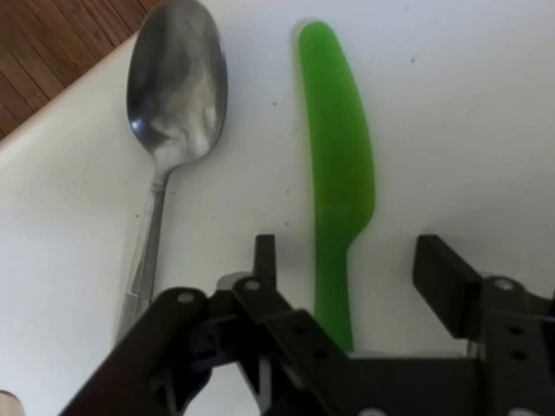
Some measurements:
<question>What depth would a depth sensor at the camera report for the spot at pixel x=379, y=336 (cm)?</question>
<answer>19 centimetres</answer>
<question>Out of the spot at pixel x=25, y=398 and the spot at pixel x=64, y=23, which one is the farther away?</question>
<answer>the spot at pixel x=64, y=23</answer>
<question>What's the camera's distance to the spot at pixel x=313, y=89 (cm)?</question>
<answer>15 centimetres</answer>
